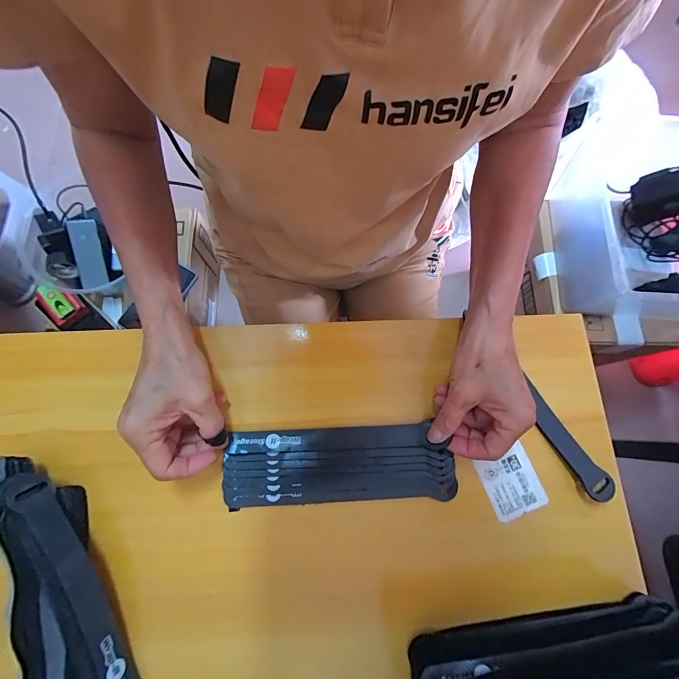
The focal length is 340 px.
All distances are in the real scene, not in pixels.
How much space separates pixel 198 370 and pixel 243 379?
0.060 meters

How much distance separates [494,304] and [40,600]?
0.401m

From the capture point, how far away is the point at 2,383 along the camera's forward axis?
0.319m

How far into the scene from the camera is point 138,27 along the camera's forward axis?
0.166 metres

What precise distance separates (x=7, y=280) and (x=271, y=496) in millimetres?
927

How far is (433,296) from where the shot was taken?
18.41 inches

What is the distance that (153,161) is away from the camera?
0.315m

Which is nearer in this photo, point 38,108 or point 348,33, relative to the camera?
point 348,33

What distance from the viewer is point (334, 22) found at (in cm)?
15.5

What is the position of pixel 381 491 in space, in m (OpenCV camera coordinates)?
(0.037, 0.134, 0.297)

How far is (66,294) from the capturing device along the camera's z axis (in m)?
0.635

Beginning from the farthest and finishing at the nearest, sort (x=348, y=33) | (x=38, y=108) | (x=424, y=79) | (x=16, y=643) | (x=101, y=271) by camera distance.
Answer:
1. (x=38, y=108)
2. (x=101, y=271)
3. (x=16, y=643)
4. (x=424, y=79)
5. (x=348, y=33)

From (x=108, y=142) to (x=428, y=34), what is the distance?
0.866 feet

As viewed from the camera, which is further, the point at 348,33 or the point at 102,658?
the point at 102,658

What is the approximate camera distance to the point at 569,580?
1.058 ft

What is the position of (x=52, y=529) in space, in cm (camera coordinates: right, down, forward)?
(-21.7, 14.4, 25.4)

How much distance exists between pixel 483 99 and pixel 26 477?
1.391 ft

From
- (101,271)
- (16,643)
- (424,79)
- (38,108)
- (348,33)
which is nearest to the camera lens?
(348,33)

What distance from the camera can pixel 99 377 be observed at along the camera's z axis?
32.8 centimetres

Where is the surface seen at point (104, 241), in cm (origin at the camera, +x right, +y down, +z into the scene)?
(-43.8, -18.2, 62.7)

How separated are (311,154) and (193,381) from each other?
0.606 feet

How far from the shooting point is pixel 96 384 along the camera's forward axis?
1.069ft
